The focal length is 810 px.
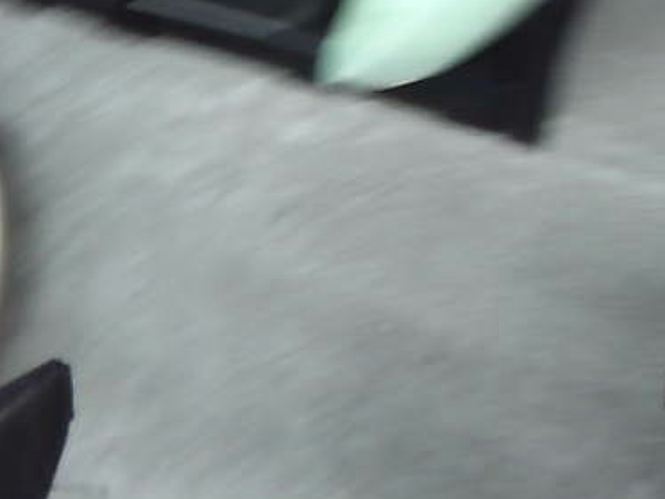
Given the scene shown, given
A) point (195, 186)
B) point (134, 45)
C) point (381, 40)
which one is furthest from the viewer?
point (134, 45)

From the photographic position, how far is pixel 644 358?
246mm

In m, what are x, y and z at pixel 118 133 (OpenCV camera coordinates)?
(-0.083, -0.045, 0.316)

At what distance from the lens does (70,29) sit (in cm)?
34.3

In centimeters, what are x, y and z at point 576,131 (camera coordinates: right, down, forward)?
(8.6, -4.2, 28.0)

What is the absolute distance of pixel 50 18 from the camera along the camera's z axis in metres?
0.35

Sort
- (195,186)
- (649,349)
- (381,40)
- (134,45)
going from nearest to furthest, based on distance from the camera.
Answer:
(381,40), (649,349), (195,186), (134,45)

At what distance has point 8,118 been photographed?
1.078ft

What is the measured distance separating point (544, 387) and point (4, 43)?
0.26 metres

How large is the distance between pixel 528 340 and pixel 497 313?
0.01m

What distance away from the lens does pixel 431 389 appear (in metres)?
0.25

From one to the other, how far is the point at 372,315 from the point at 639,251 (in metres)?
0.09

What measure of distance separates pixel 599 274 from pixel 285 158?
11.9 cm

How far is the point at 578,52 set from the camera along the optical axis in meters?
0.29

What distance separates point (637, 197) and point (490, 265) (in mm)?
55

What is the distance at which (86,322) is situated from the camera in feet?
0.94

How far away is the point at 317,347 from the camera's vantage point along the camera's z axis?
0.27 meters

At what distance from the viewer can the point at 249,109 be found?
0.31 metres

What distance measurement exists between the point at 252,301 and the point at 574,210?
0.11 m

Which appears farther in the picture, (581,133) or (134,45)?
(134,45)

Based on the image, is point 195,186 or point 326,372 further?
point 195,186

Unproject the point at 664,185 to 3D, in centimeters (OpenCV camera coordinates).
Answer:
(11.1, -2.2, 26.6)

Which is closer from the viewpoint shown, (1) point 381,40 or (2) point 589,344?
(1) point 381,40
